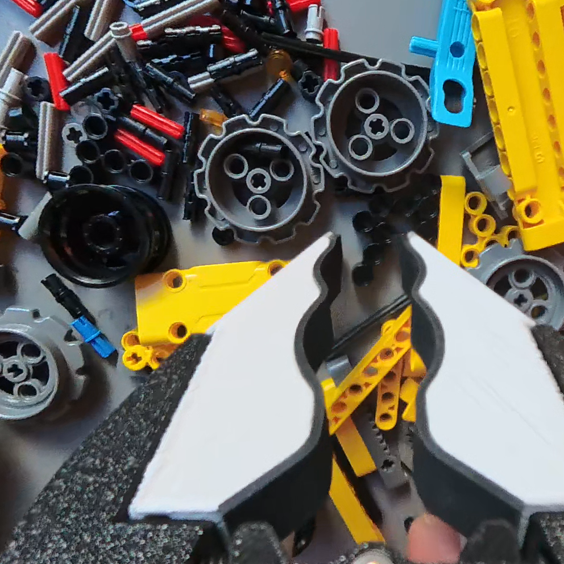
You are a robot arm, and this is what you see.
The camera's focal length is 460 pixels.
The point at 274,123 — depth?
The range from the camera to the point at 274,123 is 14.6cm.
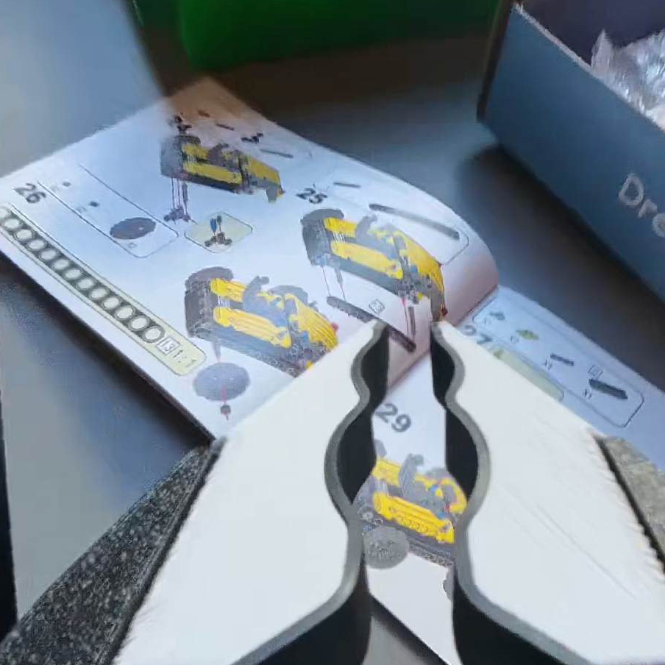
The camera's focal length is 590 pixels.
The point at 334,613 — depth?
The range from the camera to the point at 334,613 is 6.7cm.
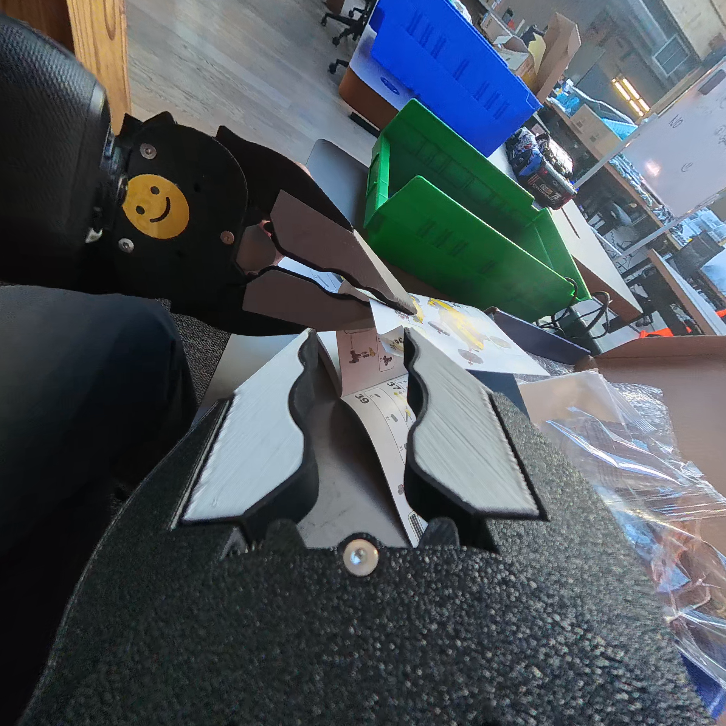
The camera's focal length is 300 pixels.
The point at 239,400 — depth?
The range from the camera to the point at 239,400 is 9.1cm.
